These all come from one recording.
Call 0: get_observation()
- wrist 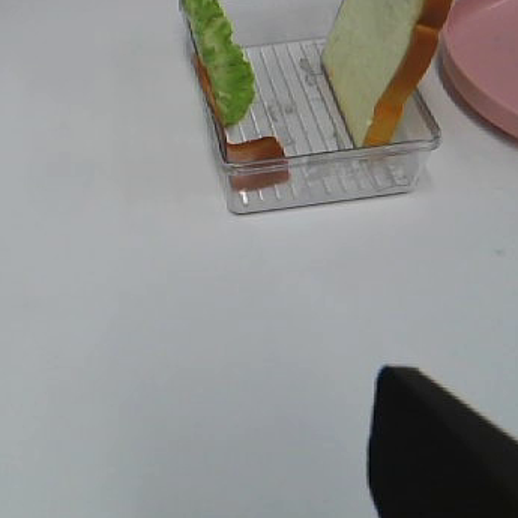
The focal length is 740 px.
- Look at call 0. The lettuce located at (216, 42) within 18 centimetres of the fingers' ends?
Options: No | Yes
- No
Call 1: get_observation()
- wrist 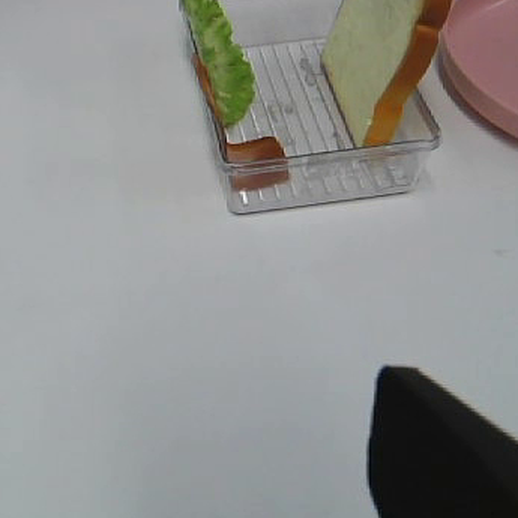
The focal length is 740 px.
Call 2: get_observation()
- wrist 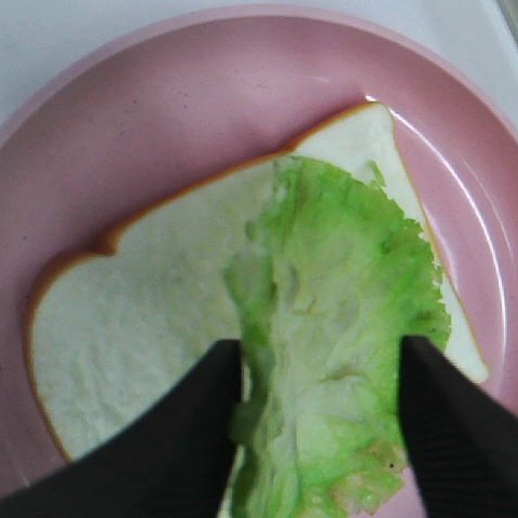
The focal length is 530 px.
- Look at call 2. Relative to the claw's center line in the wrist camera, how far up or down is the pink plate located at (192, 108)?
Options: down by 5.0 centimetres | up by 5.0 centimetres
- up by 5.0 centimetres
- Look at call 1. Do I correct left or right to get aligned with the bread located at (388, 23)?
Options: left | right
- right
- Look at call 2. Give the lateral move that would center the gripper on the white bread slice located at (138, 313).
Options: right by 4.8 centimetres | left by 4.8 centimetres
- left by 4.8 centimetres
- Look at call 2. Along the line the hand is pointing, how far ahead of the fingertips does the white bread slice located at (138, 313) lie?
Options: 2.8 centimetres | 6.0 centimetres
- 2.8 centimetres
